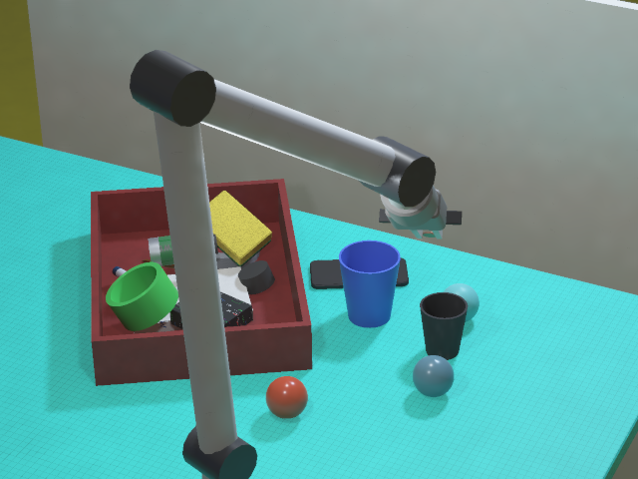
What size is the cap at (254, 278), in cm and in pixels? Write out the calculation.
Actual size ≈ 4.5 cm
Opposite edges: (243, 284), (270, 270)
Size in the image = √((270 - 243)² + (284 - 270)²) = 30 px
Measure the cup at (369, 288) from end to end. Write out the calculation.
Actual size ≈ 12.5 cm
Opposite edges: (369, 240), (369, 327)
Size in the image = 327 - 240 = 87 px
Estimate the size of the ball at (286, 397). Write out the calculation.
Actual size ≈ 5.5 cm
Opposite edges: (286, 376), (286, 418)
Size in the image = 418 - 376 = 42 px
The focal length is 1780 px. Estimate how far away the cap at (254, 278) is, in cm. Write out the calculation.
Depth = focal length × actual size / size in the image = 1780 × 4.5 / 30 = 267.0 cm
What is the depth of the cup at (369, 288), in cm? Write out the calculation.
Depth = focal length × actual size / size in the image = 1780 × 12.5 / 87 = 255.7 cm
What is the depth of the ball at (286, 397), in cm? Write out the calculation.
Depth = focal length × actual size / size in the image = 1780 × 5.5 / 42 = 233.1 cm
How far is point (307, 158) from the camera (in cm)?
189.3
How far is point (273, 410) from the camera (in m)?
2.363
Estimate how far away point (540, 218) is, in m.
2.929
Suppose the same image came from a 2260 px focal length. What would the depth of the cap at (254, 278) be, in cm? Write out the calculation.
Depth = focal length × actual size / size in the image = 2260 × 4.5 / 30 = 339.0 cm
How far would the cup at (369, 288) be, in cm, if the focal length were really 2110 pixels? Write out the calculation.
Depth = focal length × actual size / size in the image = 2110 × 12.5 / 87 = 303.2 cm
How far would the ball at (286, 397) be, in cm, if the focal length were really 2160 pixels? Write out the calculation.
Depth = focal length × actual size / size in the image = 2160 × 5.5 / 42 = 282.9 cm
